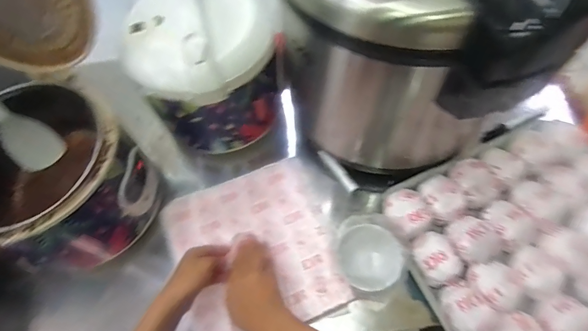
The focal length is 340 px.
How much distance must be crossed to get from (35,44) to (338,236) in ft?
1.736

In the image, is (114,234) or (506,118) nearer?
(114,234)

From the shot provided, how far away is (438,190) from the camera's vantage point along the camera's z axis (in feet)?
1.896

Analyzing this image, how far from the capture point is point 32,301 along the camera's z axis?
2.352 ft

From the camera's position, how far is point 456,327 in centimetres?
49.1

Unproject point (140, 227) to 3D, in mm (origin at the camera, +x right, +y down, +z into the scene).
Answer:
(-259, 104, 580)

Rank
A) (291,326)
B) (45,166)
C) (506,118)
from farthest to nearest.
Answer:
(506,118), (45,166), (291,326)

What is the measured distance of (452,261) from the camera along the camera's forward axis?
0.515m

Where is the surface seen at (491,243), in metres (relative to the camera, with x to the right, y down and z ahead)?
(0.297, 0.118, 0.519)

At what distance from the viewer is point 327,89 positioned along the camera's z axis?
1.836 ft

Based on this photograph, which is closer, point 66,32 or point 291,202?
point 66,32

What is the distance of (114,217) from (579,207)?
726mm

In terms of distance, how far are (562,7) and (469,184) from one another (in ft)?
1.148

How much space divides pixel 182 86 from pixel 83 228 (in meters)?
0.243

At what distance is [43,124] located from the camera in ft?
1.861

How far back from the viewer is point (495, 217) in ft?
1.801

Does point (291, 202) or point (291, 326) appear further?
point (291, 202)

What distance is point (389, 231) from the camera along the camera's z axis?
54.8 centimetres

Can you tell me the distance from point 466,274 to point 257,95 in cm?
43.4

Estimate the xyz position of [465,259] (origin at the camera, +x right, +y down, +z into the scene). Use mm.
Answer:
(261, 144, 525)

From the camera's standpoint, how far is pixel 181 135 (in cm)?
61.9

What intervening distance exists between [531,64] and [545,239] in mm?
341

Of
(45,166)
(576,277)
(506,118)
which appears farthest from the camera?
(506,118)
